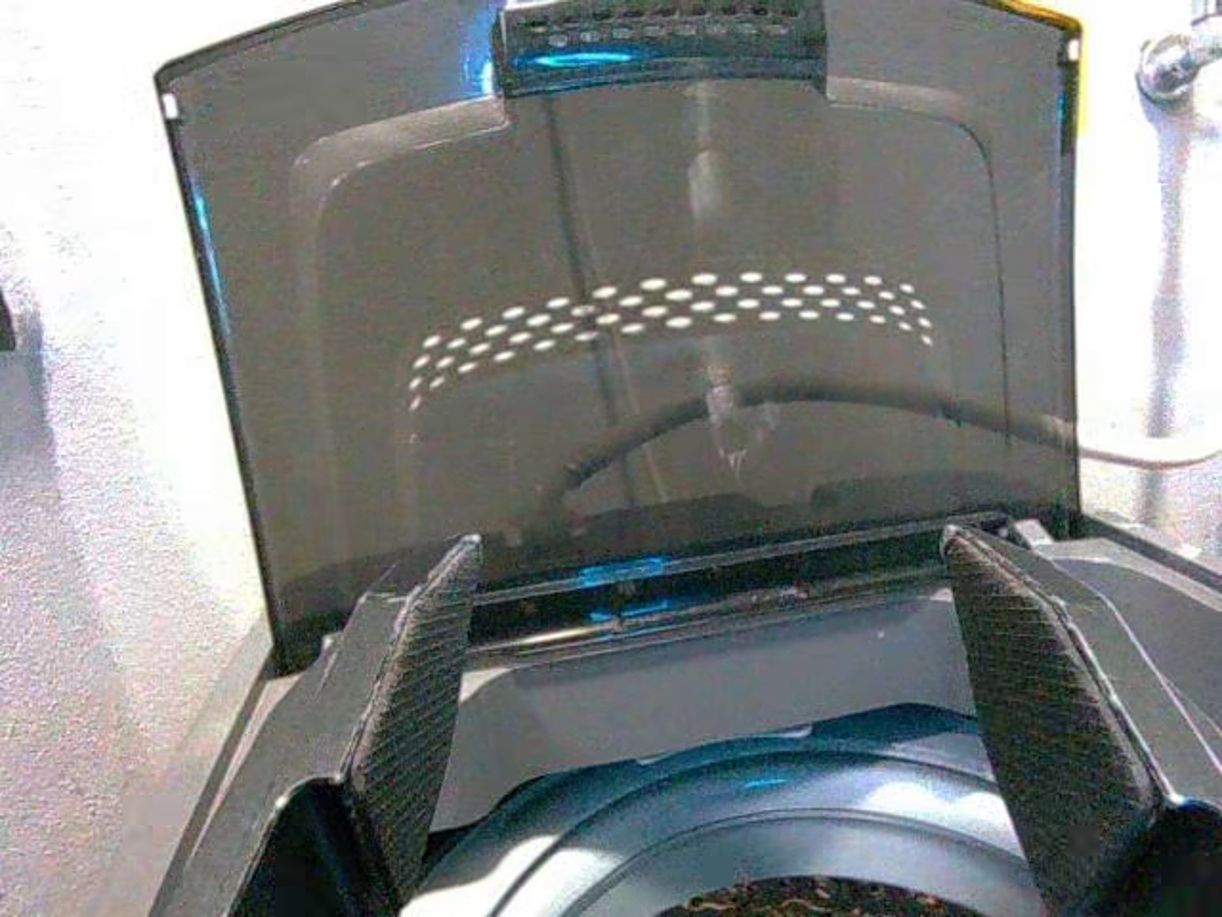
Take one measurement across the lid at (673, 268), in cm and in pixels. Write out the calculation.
Physical span ≈ 43.4 cm
Endpoints: (218, 344), (1069, 202)
Apparent span = √((1069 − 218)² + (344 − 202)²) = 863 px
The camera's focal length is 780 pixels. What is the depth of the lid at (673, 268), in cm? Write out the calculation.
Depth = focal length × physical span ÷ apparent span = 780 × 43.4 ÷ 863 = 39.2 cm
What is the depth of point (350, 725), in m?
0.07
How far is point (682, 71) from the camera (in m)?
0.36
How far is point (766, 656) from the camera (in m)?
0.39
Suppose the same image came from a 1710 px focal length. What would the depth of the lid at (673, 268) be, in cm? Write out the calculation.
Depth = focal length × physical span ÷ apparent span = 1710 × 43.4 ÷ 863 = 86.0 cm
